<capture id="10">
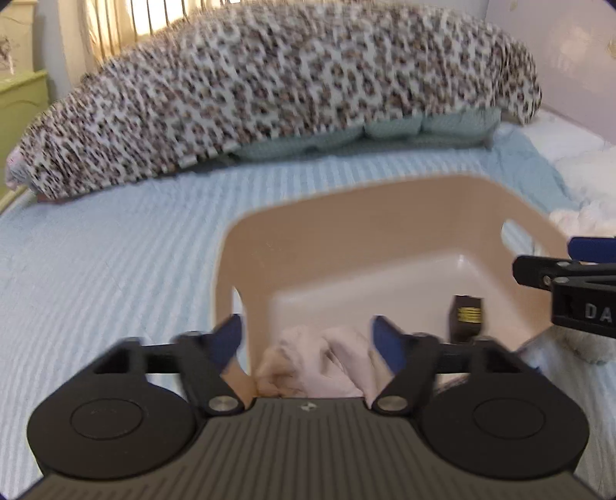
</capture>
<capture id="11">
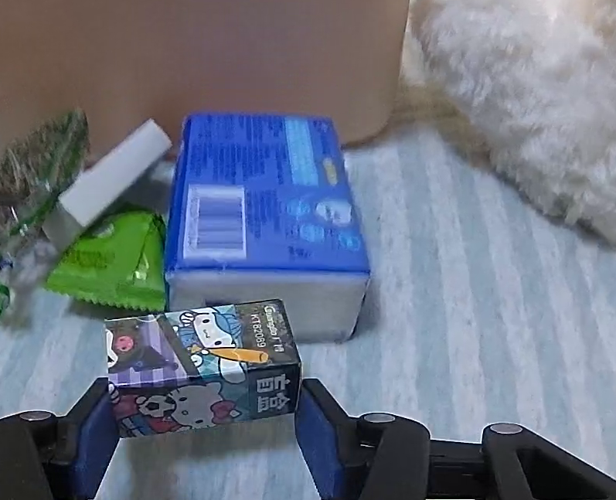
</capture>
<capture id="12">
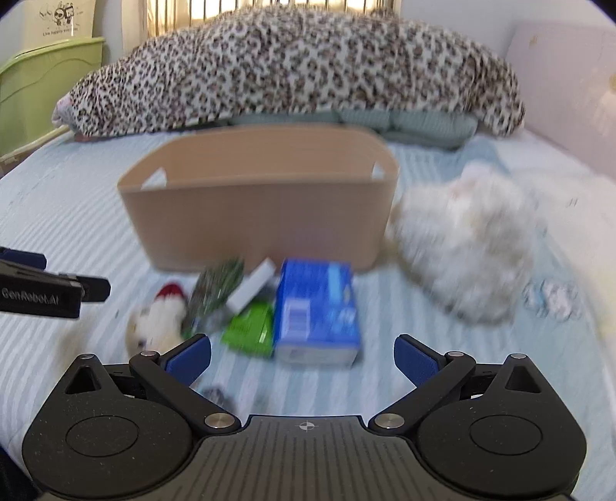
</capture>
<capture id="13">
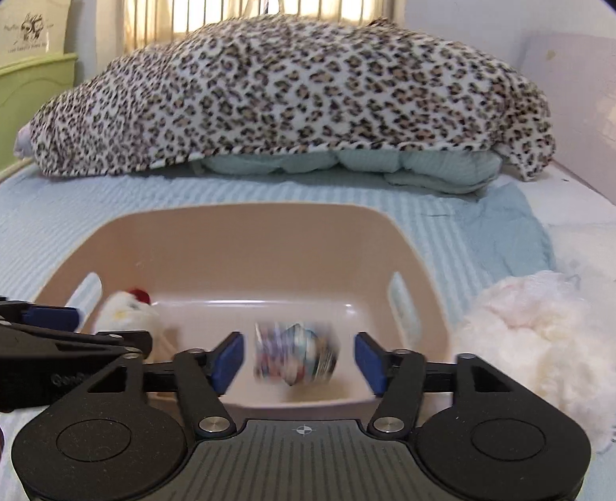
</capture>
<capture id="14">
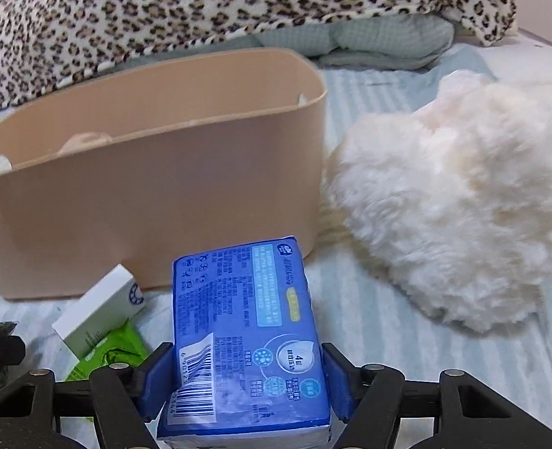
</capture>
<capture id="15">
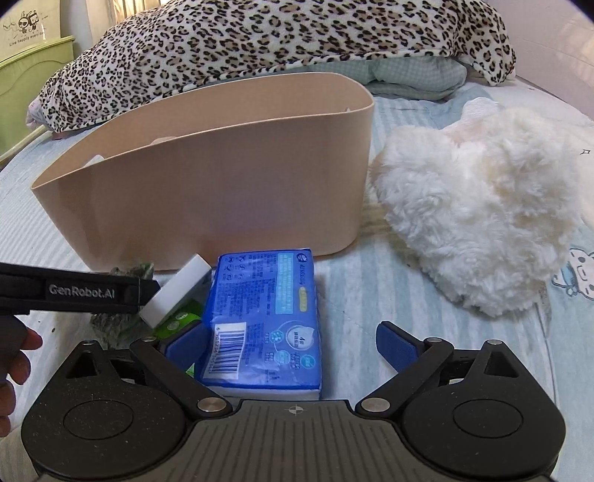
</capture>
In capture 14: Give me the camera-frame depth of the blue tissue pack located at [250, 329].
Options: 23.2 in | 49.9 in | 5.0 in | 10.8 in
5.0 in
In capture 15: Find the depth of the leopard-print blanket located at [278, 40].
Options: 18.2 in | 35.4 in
18.2 in
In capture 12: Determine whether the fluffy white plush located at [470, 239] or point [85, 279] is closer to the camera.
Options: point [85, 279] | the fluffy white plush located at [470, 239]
point [85, 279]
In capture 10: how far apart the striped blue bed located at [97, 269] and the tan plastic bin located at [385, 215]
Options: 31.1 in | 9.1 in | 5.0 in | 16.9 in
16.9 in
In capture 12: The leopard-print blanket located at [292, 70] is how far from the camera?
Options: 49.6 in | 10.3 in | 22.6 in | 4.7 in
22.6 in
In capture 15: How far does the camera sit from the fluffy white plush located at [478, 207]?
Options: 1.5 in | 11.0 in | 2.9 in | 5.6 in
5.6 in
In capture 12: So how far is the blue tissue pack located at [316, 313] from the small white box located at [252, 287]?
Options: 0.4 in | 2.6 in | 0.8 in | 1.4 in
2.6 in
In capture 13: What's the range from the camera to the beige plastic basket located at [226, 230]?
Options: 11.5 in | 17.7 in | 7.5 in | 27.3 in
11.5 in
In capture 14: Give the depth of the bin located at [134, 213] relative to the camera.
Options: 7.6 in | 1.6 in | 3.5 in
7.6 in
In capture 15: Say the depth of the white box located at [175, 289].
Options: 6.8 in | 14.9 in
6.8 in
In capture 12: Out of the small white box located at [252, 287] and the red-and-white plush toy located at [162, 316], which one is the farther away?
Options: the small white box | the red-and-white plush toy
the small white box
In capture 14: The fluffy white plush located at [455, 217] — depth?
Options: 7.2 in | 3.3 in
7.2 in
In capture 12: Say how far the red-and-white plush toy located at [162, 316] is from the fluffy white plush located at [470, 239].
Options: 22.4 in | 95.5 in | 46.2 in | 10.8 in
10.8 in
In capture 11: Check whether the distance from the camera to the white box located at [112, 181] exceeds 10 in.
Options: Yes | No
No
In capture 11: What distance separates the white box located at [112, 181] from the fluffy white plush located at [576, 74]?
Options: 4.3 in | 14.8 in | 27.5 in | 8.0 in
8.0 in
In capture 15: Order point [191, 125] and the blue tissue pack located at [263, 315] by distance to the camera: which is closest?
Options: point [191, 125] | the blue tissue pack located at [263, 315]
the blue tissue pack located at [263, 315]
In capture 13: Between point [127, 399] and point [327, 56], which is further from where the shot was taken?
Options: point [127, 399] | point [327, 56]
point [327, 56]
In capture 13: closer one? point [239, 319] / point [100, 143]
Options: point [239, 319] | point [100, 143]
point [239, 319]
